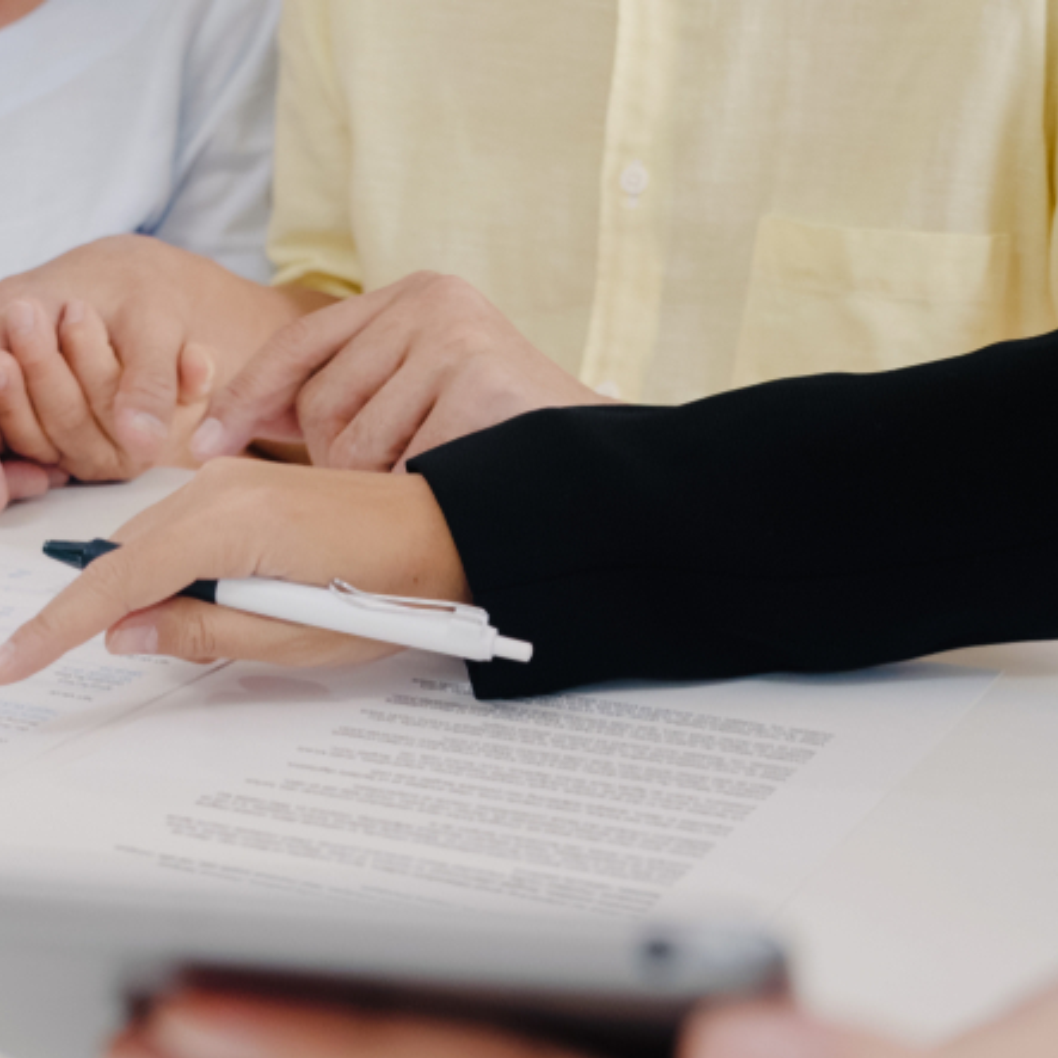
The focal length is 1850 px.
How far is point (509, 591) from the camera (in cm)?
50.3
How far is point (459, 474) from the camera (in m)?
0.518
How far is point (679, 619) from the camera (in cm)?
50.8
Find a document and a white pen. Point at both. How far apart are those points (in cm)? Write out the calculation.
Document: pixel (483, 789), depth: about 44.4 cm
White pen: pixel (342, 610), depth: about 49.4 cm
Gap in the image plane: about 5.7 cm
Depth gap = 49.4 - 44.4 = 5.0 cm
Total distance = sqrt(gap in the image plane^2 + depth gap^2) = sqrt(5.7^2 + 5.0^2) = 7.6 cm
